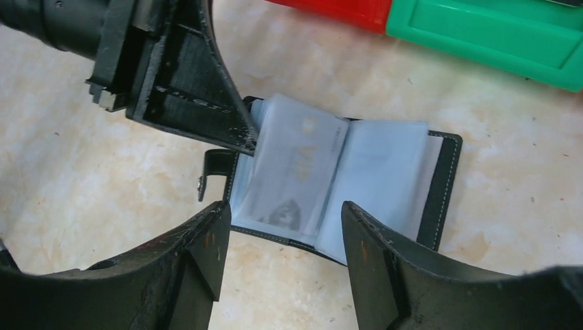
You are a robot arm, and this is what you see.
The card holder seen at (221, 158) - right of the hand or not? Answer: no
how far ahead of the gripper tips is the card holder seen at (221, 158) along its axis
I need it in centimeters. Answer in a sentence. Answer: Projected onto the approach axis, the distance from the fingertips to the card holder seen at (221, 158) comes to 6.5 centimeters.
